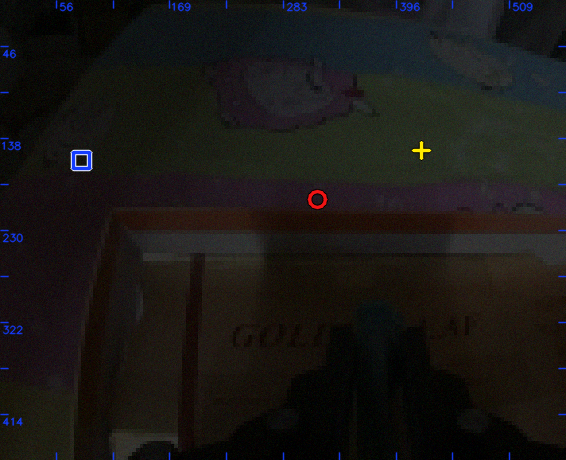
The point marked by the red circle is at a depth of 9.0 inches.
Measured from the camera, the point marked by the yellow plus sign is 10.3 inches away.
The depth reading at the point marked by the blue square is 9.6 inches.
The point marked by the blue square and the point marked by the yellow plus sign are 8.8 inches apart.
